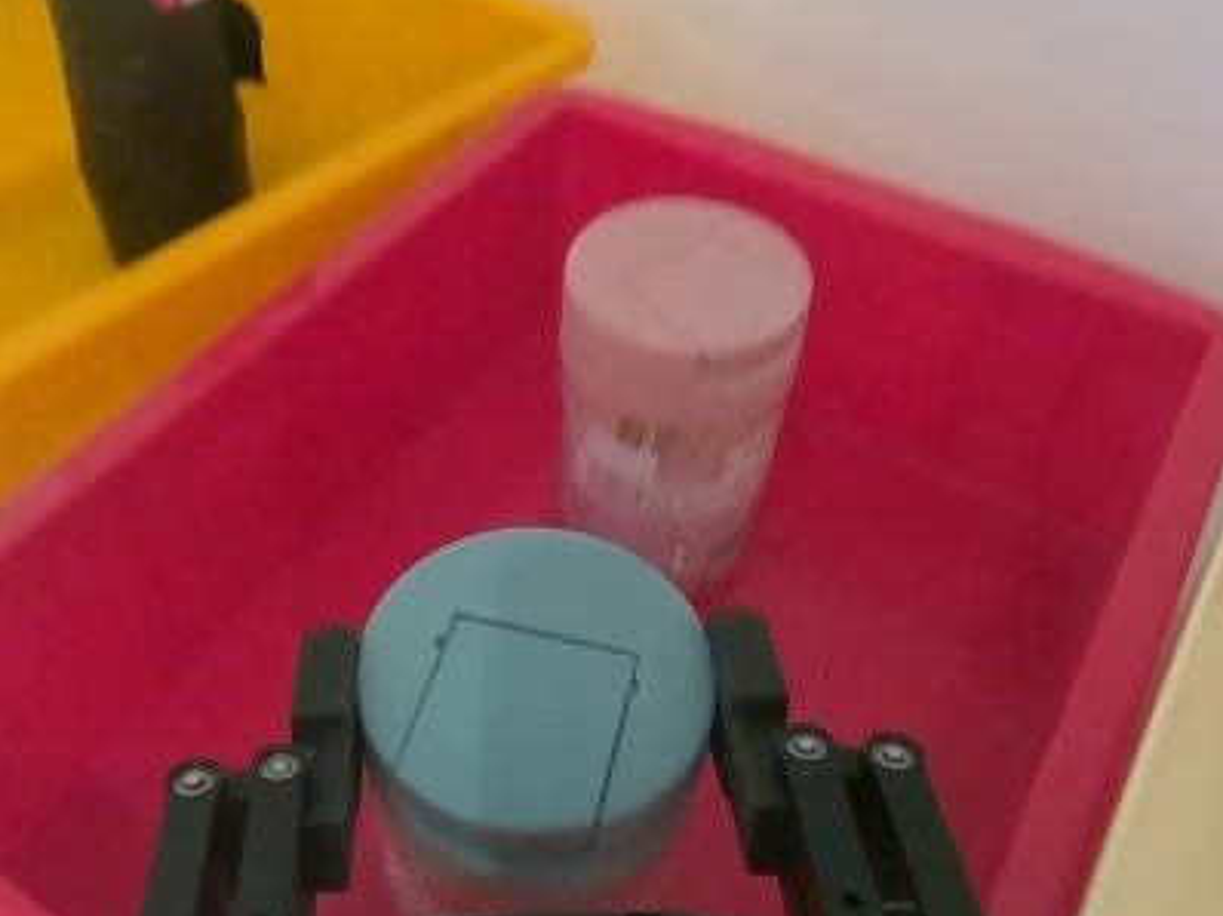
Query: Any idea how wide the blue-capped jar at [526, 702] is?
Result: 49 mm.
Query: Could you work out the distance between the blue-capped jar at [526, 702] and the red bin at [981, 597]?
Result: 155 mm.
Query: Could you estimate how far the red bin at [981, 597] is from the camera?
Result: 279 mm.
